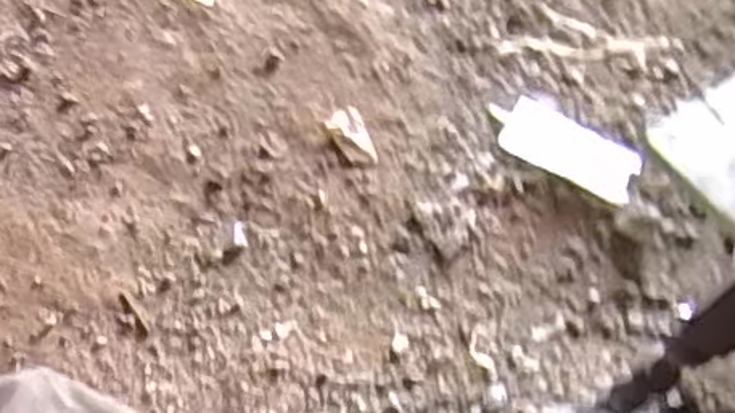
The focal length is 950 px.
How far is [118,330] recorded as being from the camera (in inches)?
33.56

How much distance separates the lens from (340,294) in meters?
0.932

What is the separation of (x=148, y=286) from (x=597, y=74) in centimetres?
60.0

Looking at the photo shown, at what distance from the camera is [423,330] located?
93.1 centimetres

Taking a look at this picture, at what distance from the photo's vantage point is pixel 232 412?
841mm

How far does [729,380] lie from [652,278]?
0.122m

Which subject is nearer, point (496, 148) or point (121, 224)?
point (121, 224)

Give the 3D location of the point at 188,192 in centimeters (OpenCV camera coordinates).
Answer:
(-18.3, -1.5, 95.3)

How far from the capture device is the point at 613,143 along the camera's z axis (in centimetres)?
110.6

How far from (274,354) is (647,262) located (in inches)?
16.28

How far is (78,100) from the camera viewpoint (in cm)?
98.3

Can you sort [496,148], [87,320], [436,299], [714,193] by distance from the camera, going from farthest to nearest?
[496,148] > [436,299] > [87,320] > [714,193]

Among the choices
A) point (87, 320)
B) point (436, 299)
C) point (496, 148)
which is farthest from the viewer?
point (496, 148)

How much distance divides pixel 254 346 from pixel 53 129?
31.8 cm

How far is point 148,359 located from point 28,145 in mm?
272

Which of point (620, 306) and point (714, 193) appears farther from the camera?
point (620, 306)

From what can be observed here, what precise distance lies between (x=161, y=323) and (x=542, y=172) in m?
0.452

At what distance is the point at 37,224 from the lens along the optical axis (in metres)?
0.899

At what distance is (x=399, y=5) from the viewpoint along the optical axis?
45.16 inches

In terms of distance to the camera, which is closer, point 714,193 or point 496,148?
point 714,193

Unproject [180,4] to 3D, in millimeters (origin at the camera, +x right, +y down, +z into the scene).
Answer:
(-214, -231, 1070)

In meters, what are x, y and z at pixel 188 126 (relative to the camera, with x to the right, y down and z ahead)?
(-0.191, -0.086, 0.997)

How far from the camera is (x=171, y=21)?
1.057m
